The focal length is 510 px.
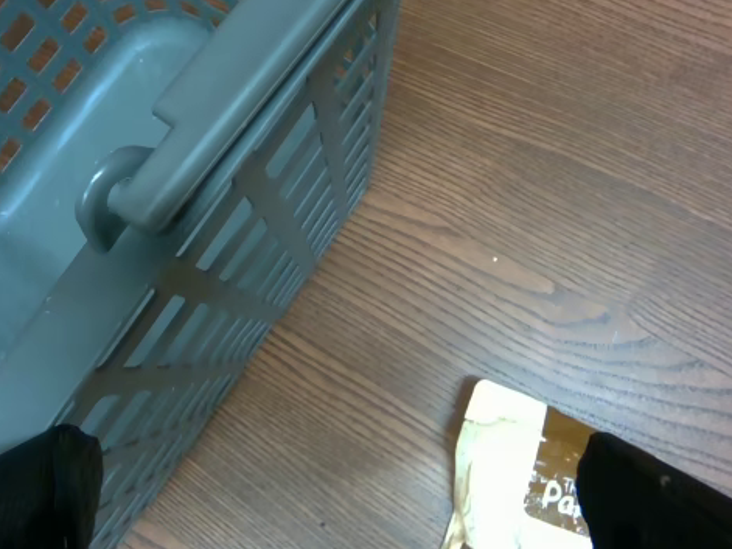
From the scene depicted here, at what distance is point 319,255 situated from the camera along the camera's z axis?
0.339 m

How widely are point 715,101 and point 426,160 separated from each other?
20.8 cm

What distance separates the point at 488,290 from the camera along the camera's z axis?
0.358 m

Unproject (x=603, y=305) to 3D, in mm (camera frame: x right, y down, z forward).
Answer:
(160, 21, 351)

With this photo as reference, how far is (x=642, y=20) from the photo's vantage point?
0.392m

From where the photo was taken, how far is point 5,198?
358 millimetres

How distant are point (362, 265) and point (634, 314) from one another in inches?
7.33

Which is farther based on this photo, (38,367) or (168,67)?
(168,67)

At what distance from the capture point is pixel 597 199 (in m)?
0.366

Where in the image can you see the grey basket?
(67,198)

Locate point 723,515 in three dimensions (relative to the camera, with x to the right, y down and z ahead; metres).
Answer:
(0.046, 0.031, 0.067)

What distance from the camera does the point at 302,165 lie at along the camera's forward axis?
18.8cm

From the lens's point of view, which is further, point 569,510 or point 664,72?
point 664,72

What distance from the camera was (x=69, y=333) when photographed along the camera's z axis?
94mm

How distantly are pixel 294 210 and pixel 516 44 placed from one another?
0.912 ft

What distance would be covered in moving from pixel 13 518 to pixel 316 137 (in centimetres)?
14.2

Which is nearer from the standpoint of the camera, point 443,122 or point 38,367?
point 38,367

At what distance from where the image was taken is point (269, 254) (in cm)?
21.7
